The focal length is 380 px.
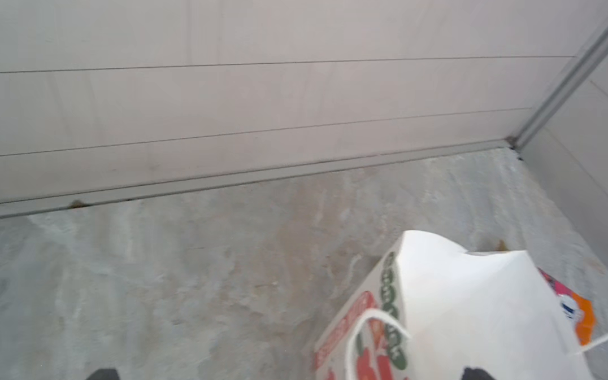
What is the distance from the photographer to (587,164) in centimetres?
77.5

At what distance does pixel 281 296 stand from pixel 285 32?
1.096 ft

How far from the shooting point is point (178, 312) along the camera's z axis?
0.489m

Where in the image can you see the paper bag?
(481, 338)

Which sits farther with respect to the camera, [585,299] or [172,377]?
[585,299]

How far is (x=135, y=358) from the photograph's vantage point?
448 mm

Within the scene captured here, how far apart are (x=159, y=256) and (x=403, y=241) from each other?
0.358m

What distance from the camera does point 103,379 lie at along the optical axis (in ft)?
0.290

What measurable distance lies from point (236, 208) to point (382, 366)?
1.194 ft

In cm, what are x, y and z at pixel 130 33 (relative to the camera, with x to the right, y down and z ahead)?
(-20.0, -16.8, 41.9)

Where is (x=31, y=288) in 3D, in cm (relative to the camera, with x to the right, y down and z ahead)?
(-34.0, 11.4, 46.3)

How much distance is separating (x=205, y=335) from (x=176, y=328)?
0.037m

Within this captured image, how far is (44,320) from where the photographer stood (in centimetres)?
44.7

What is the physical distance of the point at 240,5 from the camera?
44.0 cm

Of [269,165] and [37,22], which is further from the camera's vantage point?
[269,165]

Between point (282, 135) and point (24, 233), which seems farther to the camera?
point (282, 135)

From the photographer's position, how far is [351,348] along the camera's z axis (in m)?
0.331

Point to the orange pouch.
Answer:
(577, 317)

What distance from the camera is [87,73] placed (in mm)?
437
